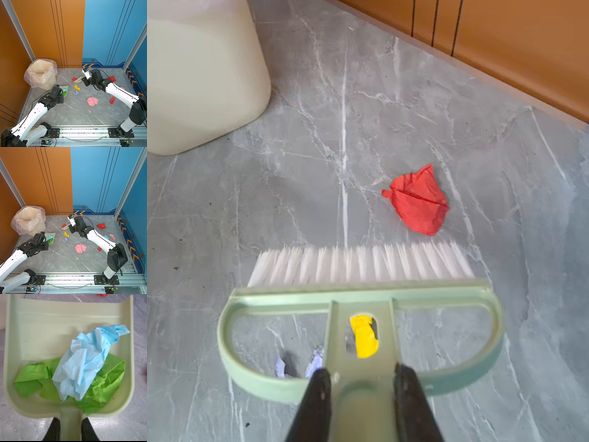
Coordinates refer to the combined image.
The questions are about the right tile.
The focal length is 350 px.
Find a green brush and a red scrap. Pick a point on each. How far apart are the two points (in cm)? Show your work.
Green brush: pixel (363, 301), depth ≈ 11.6 cm
Red scrap: pixel (418, 201), depth ≈ 35.6 cm
Offset in the image plane ≈ 6.0 cm
Depth offset = 35.6 − 11.6 = 24.0 cm
Total distance = √(offset in the image plane² + depth offset²) = √(6.0² + 24.0²) = 24.7 cm
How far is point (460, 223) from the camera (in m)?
0.363
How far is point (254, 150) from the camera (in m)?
0.428
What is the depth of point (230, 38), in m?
0.353
